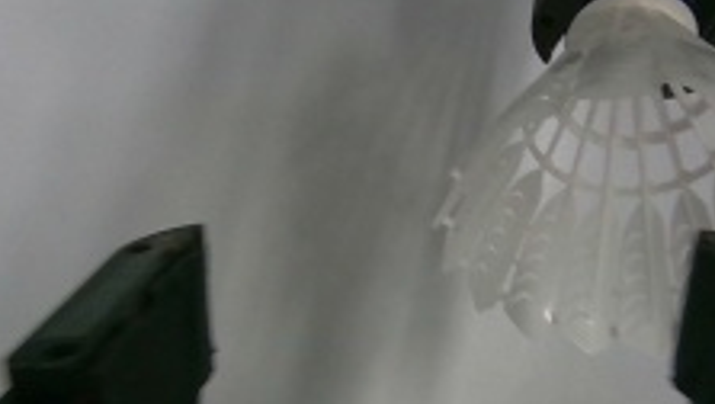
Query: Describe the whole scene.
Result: A pale, translucent item with a flared, feather-patterned skirt appears against a plain grey-white surface with soft, blurry shadows. Dark gripper parts show at the lower left and lower right, and another dark shape is at the top right.
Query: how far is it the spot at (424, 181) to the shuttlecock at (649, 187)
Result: Roughly 3.6 inches
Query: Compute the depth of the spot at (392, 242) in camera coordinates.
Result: Roughly 8.2 inches
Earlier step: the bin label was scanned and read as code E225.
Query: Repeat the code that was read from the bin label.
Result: E225
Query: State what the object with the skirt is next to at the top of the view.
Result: The shuttlecock's rounded tip is next to a dark object at the top edge.
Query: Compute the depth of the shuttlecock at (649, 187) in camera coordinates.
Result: Roughly 5.0 inches
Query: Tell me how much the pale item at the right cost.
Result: I can't tell its price from the photo.
